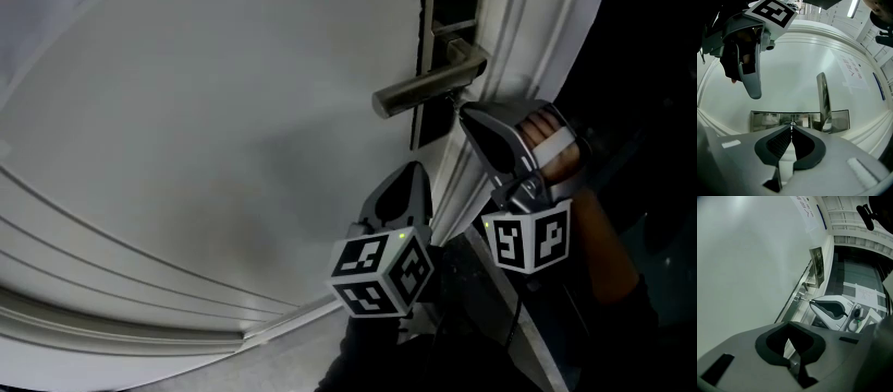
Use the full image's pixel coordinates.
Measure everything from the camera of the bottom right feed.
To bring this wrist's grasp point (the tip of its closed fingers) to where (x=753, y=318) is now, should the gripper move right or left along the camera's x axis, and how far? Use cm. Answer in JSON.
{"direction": "left", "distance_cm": 7.9}

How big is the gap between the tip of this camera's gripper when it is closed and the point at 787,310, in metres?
0.056

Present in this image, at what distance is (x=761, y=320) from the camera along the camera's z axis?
4.49 inches

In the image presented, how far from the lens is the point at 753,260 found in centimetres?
7.2

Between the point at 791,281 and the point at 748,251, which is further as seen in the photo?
the point at 791,281

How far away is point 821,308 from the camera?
0.492 feet

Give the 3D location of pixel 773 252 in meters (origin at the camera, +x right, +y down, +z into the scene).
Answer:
(-0.041, -0.084, 0.096)

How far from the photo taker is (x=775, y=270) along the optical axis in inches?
4.36

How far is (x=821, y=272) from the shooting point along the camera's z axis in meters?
0.144

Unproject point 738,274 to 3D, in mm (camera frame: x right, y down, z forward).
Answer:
(-84, -30, 60)

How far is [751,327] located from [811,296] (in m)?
0.235

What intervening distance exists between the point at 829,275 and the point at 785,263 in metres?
0.376

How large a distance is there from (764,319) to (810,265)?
23.7 centimetres

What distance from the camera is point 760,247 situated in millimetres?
72

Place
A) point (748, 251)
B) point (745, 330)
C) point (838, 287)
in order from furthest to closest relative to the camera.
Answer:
point (838, 287), point (745, 330), point (748, 251)

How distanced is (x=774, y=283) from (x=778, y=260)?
5.2 centimetres

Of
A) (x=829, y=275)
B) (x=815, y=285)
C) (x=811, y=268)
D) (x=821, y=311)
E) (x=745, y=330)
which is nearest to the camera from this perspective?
(x=745, y=330)

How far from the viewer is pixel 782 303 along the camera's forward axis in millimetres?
156

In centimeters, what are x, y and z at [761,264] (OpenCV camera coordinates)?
(-5.8, -5.3, 8.5)

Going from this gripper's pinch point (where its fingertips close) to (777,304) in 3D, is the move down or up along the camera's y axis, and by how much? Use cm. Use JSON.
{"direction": "up", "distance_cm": 2.6}

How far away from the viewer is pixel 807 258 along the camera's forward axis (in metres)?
0.199

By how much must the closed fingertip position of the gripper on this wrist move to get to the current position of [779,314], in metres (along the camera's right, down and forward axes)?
(-0.038, 0.007, 0.047)

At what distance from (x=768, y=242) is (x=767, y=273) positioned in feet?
0.198

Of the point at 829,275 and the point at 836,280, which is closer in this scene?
the point at 829,275

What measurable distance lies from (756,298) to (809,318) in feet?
0.790

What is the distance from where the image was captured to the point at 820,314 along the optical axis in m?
0.144
